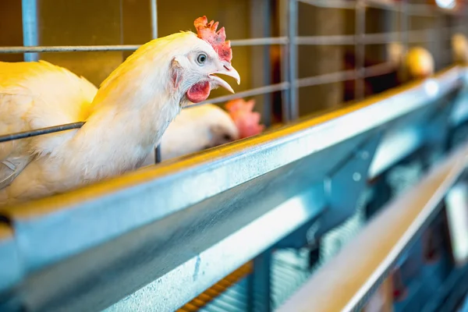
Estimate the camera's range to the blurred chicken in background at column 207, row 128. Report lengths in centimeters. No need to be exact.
81 centimeters.
